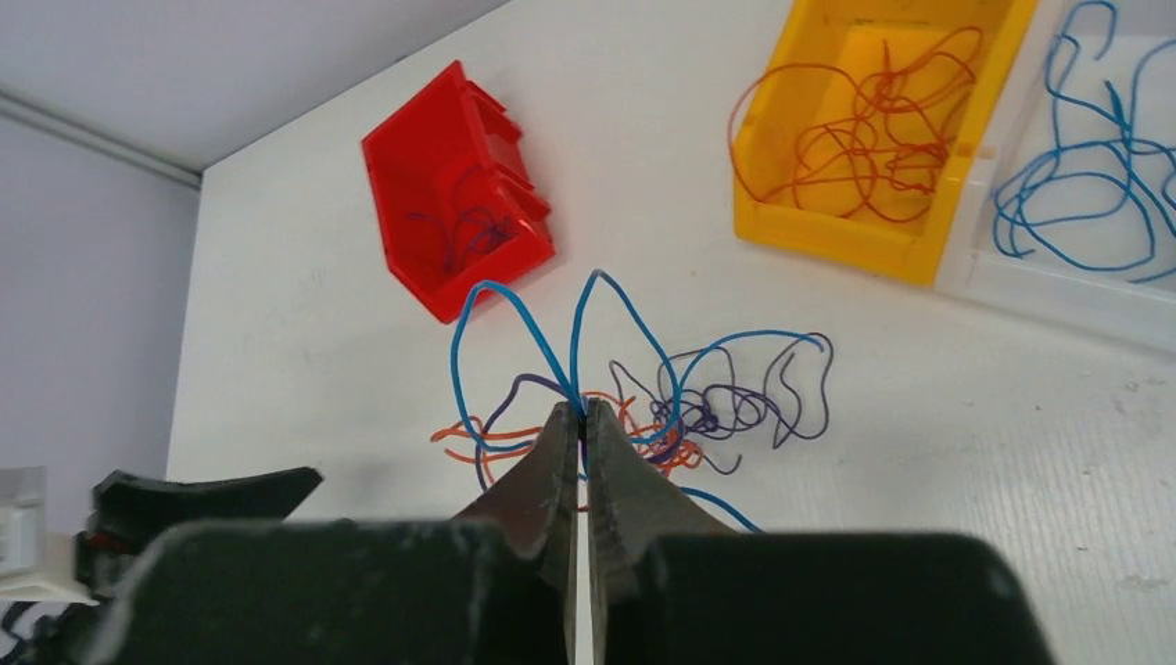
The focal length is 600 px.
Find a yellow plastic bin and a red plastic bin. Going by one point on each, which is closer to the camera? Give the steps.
Yellow plastic bin: pixel (875, 90), depth ~ 38.7 cm
Red plastic bin: pixel (463, 211), depth ~ 55.4 cm
Comparison: 38.7 < 55.4
Closer to the camera: yellow plastic bin
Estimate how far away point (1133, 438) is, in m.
0.295
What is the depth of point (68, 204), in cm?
73.0
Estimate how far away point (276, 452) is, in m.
0.626
